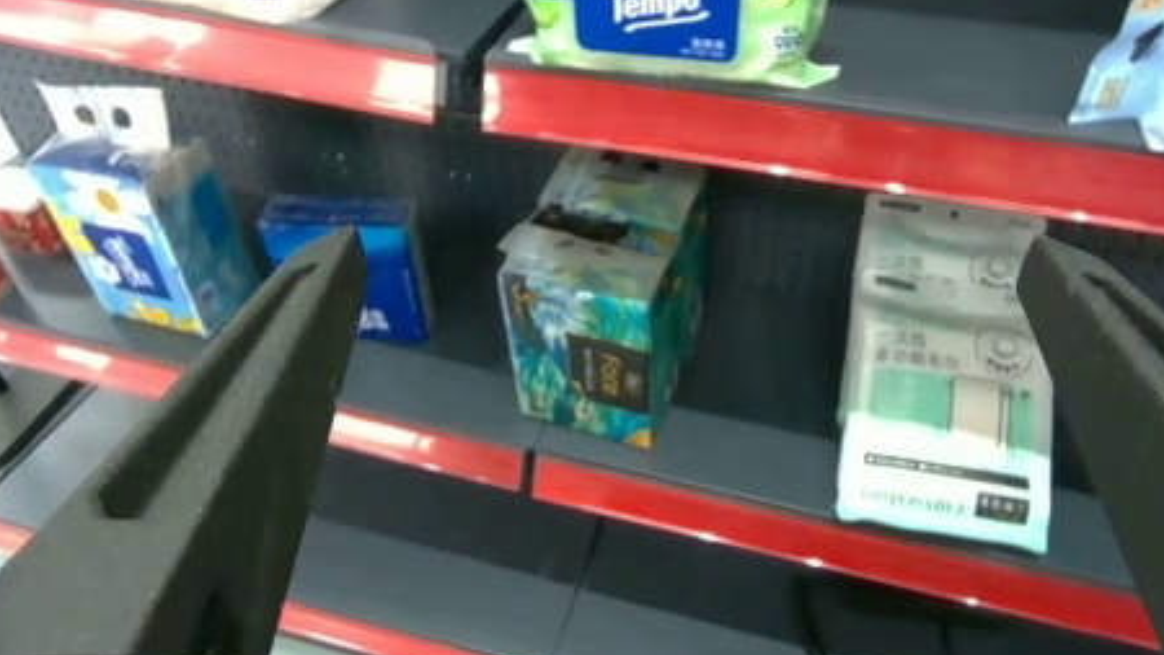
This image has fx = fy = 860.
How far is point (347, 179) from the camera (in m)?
0.99
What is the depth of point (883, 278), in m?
0.80
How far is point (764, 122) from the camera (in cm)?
49.6
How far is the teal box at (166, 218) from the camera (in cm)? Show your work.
Physical size ≈ 14.8 cm
Edge pixels: (79, 262), (220, 192)
Size in pixels = sqrt((220 - 79)^2 + (262 - 192)^2) = 157 px
Distance = focal length * physical size / size in pixels = 860 * 14.8 / 157 = 81.1 cm
